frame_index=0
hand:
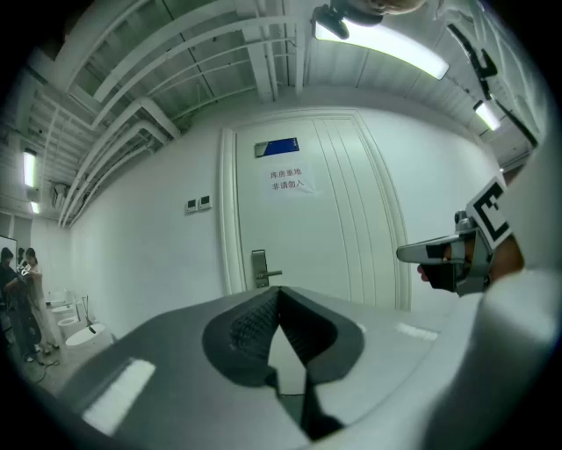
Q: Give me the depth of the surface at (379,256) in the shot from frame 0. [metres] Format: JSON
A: {"result_m": 0.624}
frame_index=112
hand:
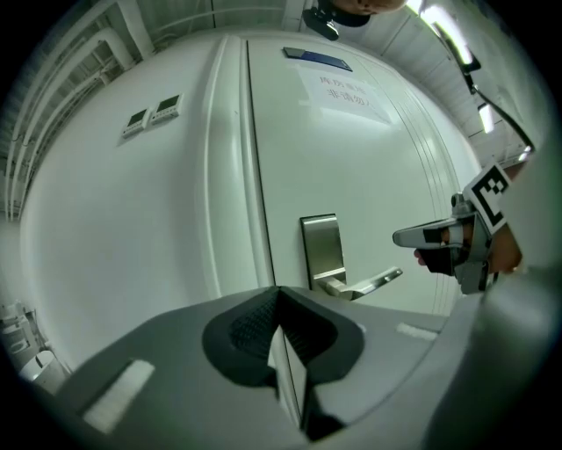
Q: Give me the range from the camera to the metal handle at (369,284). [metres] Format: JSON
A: {"result_m": 0.170}
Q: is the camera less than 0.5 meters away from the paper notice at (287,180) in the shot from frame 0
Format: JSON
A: {"result": false}
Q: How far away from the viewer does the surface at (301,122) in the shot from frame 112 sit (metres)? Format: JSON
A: {"result_m": 0.248}
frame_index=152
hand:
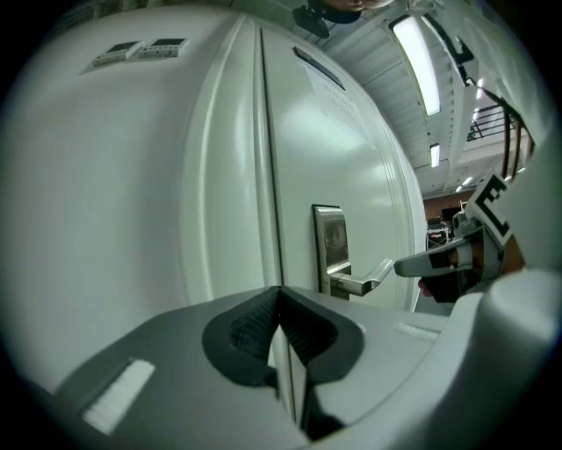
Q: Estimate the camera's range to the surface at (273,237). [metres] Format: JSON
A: {"result_m": 0.157}
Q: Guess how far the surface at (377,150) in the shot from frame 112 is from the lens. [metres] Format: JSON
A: {"result_m": 0.271}
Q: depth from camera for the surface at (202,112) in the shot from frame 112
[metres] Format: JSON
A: {"result_m": 0.202}
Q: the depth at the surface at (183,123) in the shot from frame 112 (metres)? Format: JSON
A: {"result_m": 0.215}
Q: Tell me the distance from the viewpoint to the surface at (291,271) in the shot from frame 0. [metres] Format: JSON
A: {"result_m": 0.661}
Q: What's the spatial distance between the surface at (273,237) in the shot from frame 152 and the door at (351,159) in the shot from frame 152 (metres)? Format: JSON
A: {"result_m": 0.290}
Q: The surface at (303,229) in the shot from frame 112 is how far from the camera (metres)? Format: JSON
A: {"result_m": 0.221}
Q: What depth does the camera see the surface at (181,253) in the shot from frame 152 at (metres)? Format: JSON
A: {"result_m": 0.092}
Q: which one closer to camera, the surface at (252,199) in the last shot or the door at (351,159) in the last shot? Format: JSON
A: {"result": "surface at (252,199) in the last shot"}
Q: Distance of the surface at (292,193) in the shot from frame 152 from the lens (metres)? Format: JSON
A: {"result_m": 0.178}
